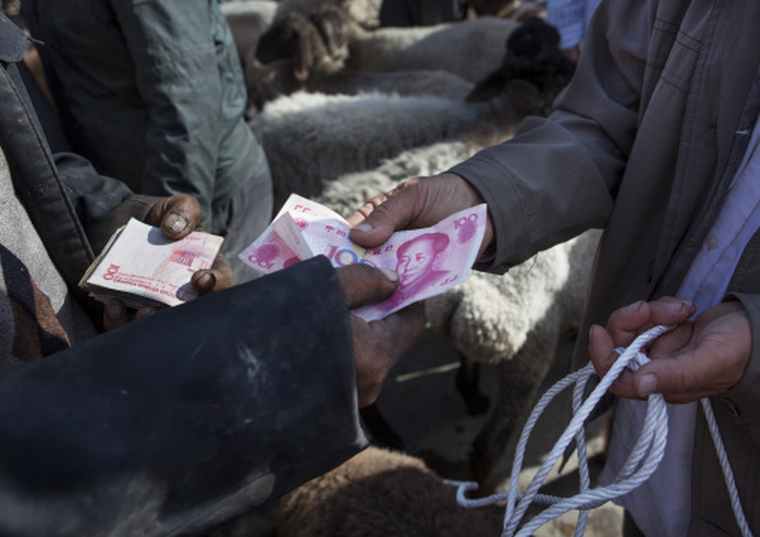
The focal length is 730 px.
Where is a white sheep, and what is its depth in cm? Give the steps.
Location: (404, 118)
Edges: (270, 157), (572, 65)
Size in the image = √((572 - 270)² + (157 - 65)²) = 316 px
Actual size ≈ 70.0 cm
Distance = focal length · actual size / size in the image = 730 · 70.0 / 316 = 161.7 cm
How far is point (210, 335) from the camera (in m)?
0.653
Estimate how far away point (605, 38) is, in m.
0.868
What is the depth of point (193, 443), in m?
0.640
